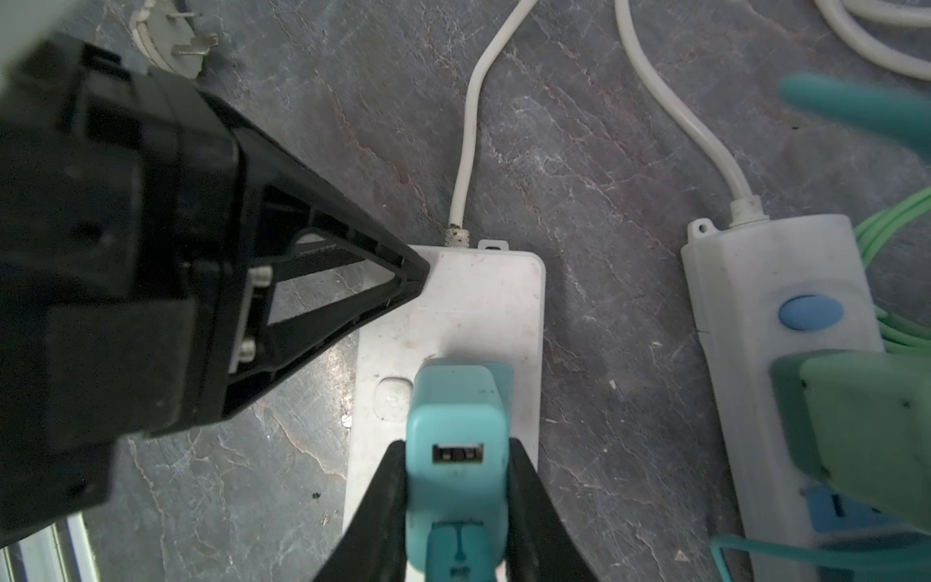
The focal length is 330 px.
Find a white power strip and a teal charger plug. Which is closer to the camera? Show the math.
White power strip: pixel (754, 265), depth ≈ 13.0 cm
Teal charger plug: pixel (457, 449), depth ≈ 8.1 cm
Depths: 8.1 < 13.0
Closer: teal charger plug
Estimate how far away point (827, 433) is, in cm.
10.6
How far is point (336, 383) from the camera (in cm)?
16.8
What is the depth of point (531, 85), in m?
0.17
